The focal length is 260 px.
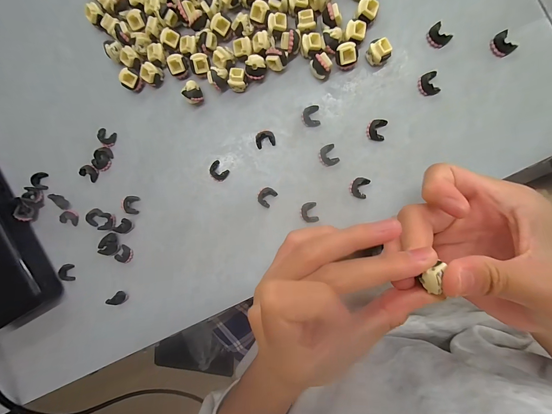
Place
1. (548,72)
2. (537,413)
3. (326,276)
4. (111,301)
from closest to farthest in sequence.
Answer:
(326,276), (537,413), (548,72), (111,301)

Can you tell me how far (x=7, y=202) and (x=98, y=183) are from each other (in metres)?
0.09

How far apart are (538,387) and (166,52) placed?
36.1 centimetres

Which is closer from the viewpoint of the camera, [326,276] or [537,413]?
[326,276]

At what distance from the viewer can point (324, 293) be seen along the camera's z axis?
11.5 cm

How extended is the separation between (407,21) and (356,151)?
0.10 metres

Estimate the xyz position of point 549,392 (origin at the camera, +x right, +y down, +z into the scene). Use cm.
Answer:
(17.6, 11.9, 17.5)

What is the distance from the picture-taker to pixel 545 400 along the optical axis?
16.9 centimetres

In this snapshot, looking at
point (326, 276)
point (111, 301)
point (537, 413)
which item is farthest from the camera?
point (111, 301)

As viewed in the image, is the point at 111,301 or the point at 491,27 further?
the point at 111,301

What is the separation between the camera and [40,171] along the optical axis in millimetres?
240

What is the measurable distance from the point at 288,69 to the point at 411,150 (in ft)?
0.38

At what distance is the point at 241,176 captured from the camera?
0.722ft

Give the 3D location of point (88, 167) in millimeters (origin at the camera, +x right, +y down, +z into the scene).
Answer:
(-168, -36, 231)

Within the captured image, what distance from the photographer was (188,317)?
236 millimetres

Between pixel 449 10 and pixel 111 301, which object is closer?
pixel 449 10

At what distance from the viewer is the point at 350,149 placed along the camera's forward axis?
20.7cm

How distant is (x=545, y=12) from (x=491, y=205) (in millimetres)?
155

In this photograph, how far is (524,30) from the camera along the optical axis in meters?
0.19

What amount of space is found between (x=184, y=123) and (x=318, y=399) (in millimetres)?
269

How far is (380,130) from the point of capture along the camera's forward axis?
0.20 meters

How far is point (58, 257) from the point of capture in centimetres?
24.8

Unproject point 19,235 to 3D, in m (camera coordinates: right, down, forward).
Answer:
(-0.233, 0.026, 0.233)
